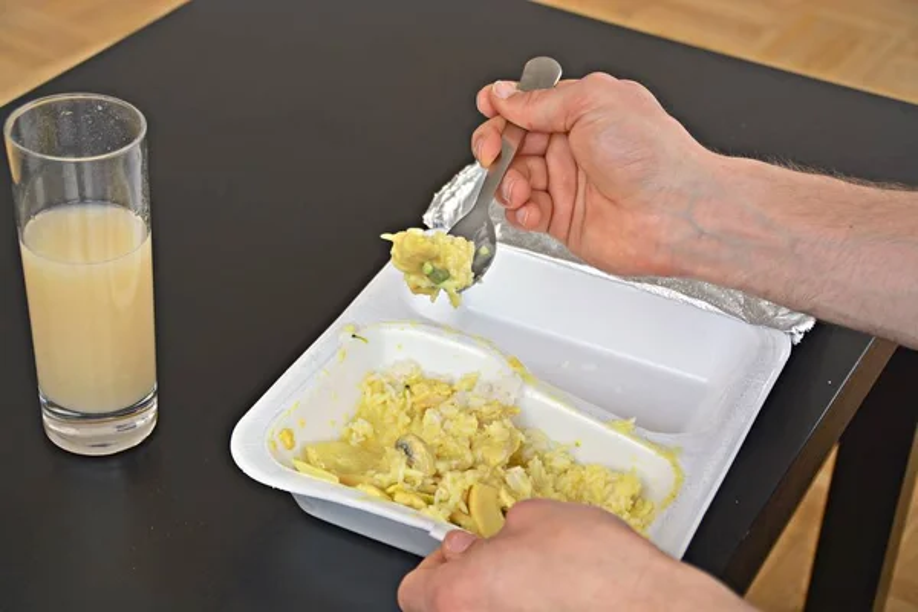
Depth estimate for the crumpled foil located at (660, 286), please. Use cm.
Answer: Maybe 96.5 centimetres.
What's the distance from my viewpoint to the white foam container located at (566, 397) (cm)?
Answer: The camera is 87.4 centimetres from the white foam container located at (566, 397).
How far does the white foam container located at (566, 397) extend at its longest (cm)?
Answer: It measures roughly 24.1 centimetres.
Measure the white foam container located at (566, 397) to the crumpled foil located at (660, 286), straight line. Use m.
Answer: They're about 0.115 metres apart.
